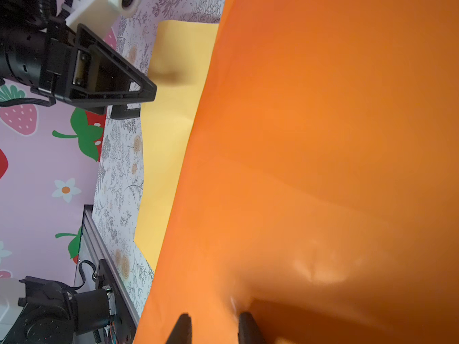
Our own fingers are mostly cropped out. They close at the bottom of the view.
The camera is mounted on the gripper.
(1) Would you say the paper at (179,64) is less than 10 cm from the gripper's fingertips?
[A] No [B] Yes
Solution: [A]
